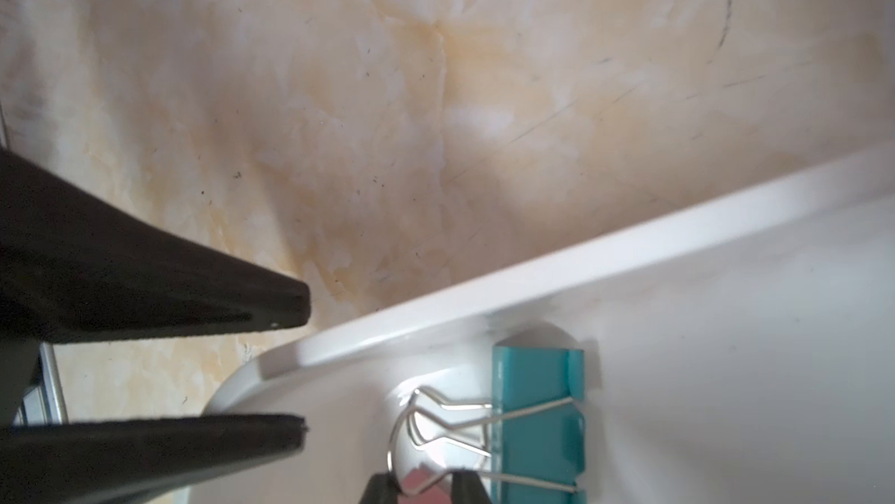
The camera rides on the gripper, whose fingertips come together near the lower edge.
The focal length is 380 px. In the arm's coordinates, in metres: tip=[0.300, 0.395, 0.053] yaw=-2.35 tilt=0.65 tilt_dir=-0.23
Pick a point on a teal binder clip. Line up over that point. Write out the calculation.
Teal binder clip: at (531, 437)
Going straight down, the gripper lands at: (463, 453)
Error right in the picture ≈ 0.025 m
Error up in the picture ≈ 0.012 m
Picture right, in the arm's axes = (cos(yaw), sin(yaw)) = (cos(-2.35), sin(-2.35)) = (-0.703, -0.711)
Picture up, in the arm's axes = (-sin(yaw), cos(yaw)) = (0.711, -0.703)
Move = error right × picture right + error up × picture up = 0.025 × (-0.703, -0.711) + 0.012 × (0.711, -0.703) = (-0.009, -0.026) m
Target = tip + move = (0.300, 0.395) + (-0.009, -0.026) = (0.291, 0.369) m
Length of the move = √((-0.009)² + (-0.026)²) = 0.028 m
Lined up already (within 0.02 m)? 0.028 ≥ 0.02, so no
